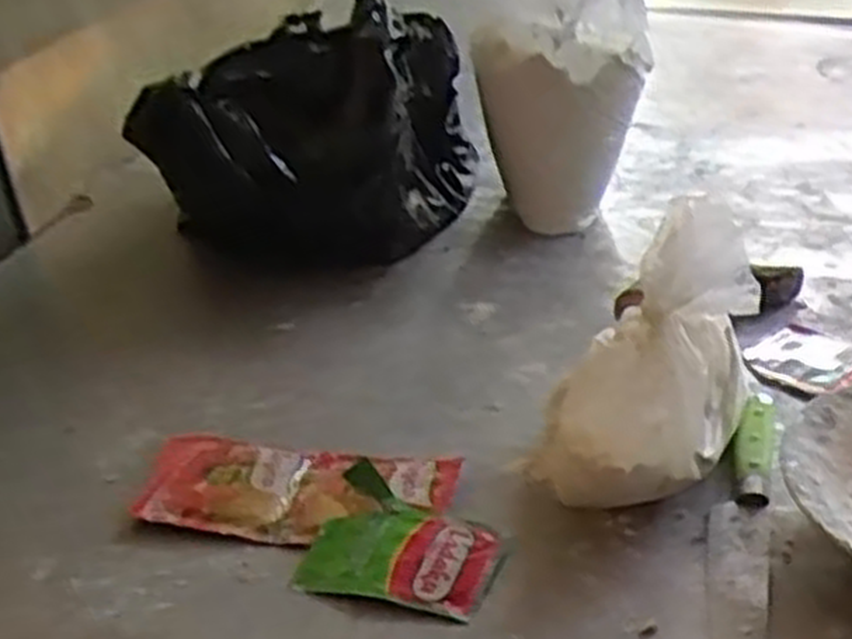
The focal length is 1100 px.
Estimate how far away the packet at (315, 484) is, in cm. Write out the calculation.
Edge pixels: (146, 481), (446, 509)
Actual size ~ 16.0 cm
Size in the image = sqrt((446 - 146)**2 + (509 - 481)**2) = 301 px
Depth = focal length * actual size / size in the image = 1100 * 16.0 / 301 = 58.5 cm
